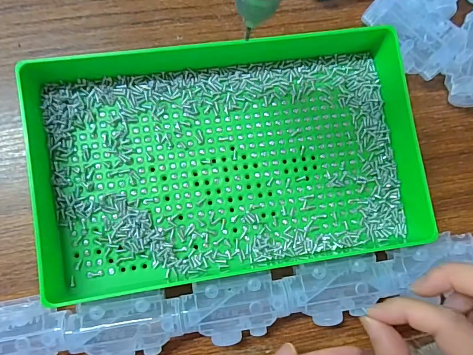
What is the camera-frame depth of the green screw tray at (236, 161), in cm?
24.4
